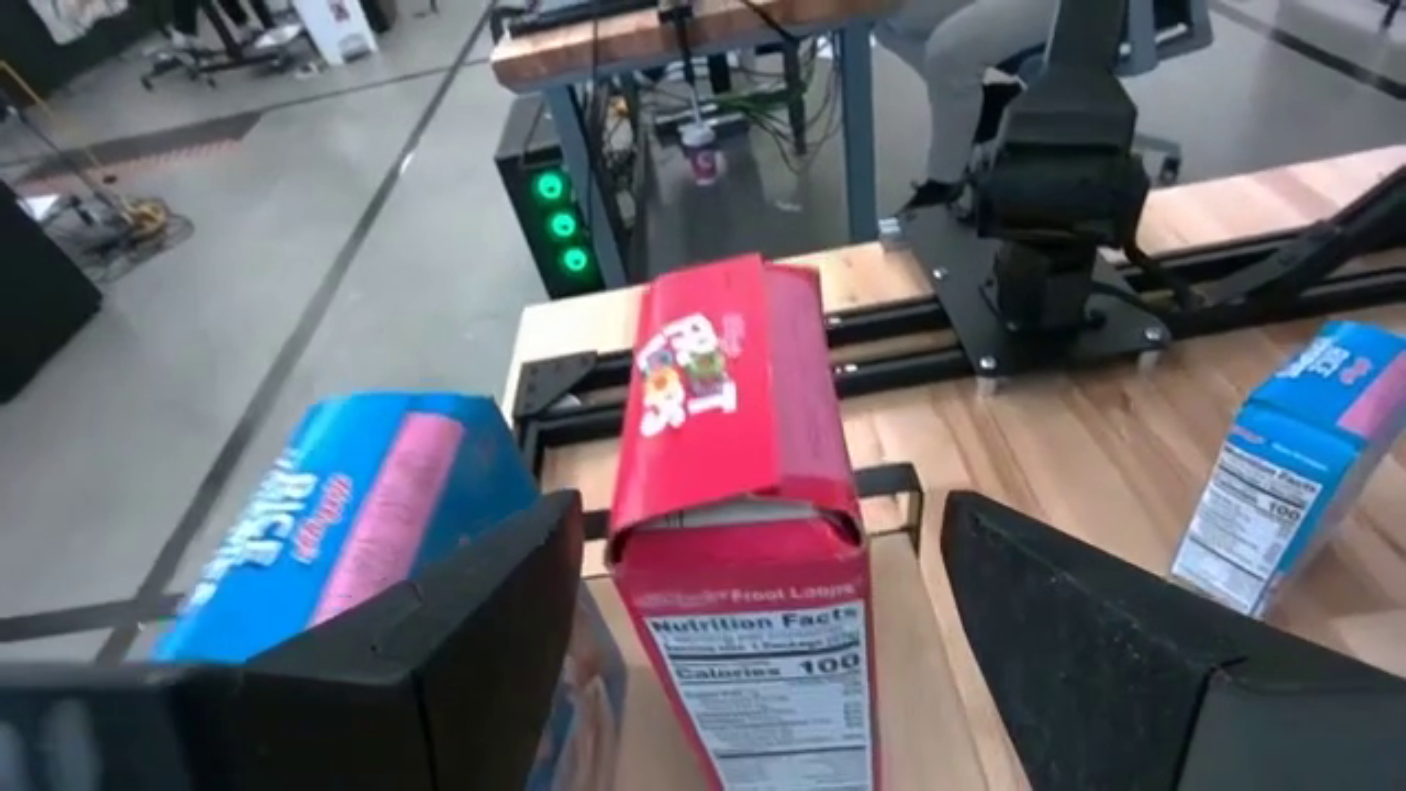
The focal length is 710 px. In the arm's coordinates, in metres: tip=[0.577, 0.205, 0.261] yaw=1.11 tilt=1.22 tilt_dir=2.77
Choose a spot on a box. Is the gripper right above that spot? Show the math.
Box: at (739, 548)
Where the gripper would land: (773, 525)
Error right in the picture ≈ -0.005 m
Error up in the picture ≈ -0.003 m
Picture right, in the arm's axes = (cos(yaw), sin(yaw)) = (cos(1.11), sin(1.11)) = (0.445, 0.896)
Picture up, in the arm's axes = (-sin(yaw), cos(yaw)) = (-0.896, 0.445)
Move = error right × picture right + error up × picture up = -0.005 × (0.445, 0.896) + (-0.003) × (-0.896, 0.445) = (0.000, -0.006) m
Target = tip + move = (0.577, 0.205) + (0.000, -0.006) = (0.577, 0.199) m
Distance to move = √(0.000² + (-0.006)²) = 0.006 m
Lined up (within 0.02 m)? 0.006 < 0.02, so yes
